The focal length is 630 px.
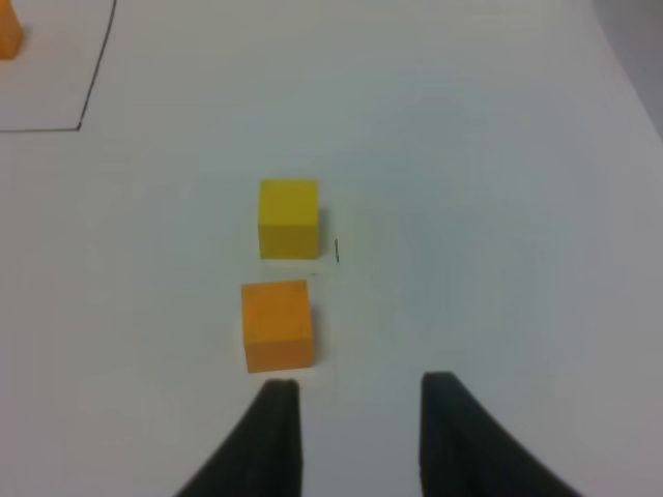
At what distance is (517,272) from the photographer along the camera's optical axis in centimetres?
43.0

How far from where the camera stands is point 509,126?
52.1 centimetres

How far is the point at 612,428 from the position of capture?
1.194 ft

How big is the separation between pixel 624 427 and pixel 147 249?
314mm

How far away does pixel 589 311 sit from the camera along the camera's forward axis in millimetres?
413

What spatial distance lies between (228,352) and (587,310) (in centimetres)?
23.2

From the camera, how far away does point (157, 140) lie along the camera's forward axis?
487 mm

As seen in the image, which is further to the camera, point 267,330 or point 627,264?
point 627,264

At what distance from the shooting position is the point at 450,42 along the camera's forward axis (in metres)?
0.588

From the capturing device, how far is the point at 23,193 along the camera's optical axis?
44.7cm

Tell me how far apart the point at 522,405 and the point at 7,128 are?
1.368ft

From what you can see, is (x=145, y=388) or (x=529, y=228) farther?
(x=529, y=228)

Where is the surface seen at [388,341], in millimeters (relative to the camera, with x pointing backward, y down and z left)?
(-391, 57, -34)

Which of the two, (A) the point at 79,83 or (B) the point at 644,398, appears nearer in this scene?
(B) the point at 644,398

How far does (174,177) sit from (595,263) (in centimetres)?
30.4

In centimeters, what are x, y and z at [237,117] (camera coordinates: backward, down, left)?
(-50.8, -10.6, 7.7)

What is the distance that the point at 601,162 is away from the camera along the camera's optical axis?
500 mm

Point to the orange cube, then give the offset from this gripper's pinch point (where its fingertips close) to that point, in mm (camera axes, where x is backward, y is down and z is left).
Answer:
[277,325], offset (-238, 14, 35)
